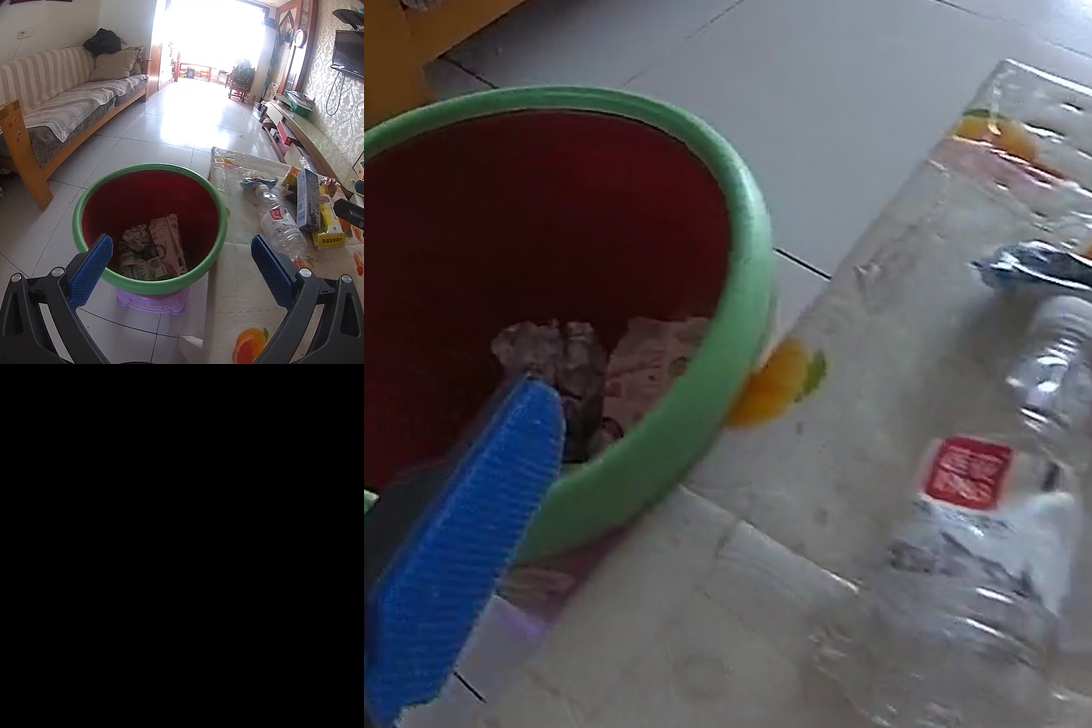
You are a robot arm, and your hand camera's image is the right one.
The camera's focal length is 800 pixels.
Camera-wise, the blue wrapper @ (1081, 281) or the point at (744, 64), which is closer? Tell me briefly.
Pretty sure it's the blue wrapper @ (1081, 281).

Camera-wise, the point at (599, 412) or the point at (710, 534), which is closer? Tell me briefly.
Pretty sure it's the point at (710, 534).

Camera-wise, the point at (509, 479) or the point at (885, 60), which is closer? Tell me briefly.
Pretty sure it's the point at (509, 479).

